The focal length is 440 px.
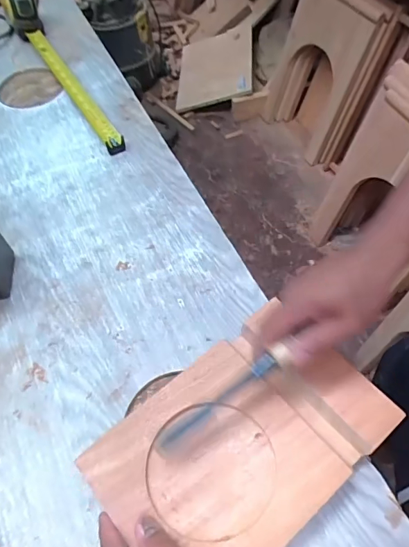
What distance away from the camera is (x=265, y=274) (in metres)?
1.569

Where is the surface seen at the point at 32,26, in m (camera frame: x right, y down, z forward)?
(-0.312, -0.447, 0.829)

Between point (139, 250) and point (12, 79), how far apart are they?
0.460 meters

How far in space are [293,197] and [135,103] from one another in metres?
1.200

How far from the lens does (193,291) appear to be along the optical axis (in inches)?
20.34

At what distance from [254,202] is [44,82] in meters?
1.118

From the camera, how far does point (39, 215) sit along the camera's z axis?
1.970 feet

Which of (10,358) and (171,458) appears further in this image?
(10,358)

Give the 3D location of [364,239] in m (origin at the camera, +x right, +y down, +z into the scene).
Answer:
(0.135, -0.029, 0.365)

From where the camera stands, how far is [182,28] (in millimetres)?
2568

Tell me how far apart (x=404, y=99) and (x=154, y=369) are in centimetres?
111.2

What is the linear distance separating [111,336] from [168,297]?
0.255ft

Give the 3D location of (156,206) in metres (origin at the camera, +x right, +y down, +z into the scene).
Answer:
(-0.064, -0.089, 0.596)

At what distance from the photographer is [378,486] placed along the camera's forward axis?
387 mm

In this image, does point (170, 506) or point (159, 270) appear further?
point (159, 270)

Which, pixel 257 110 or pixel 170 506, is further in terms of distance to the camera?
pixel 257 110

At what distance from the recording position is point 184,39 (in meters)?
2.533

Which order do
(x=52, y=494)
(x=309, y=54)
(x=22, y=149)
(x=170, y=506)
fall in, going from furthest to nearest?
(x=309, y=54), (x=22, y=149), (x=52, y=494), (x=170, y=506)

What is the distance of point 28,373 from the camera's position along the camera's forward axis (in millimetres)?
472

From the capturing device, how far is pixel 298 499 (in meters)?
0.360

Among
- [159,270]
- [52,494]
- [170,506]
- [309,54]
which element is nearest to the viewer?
[170,506]

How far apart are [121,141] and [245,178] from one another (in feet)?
4.291

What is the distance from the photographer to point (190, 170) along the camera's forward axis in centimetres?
197.2
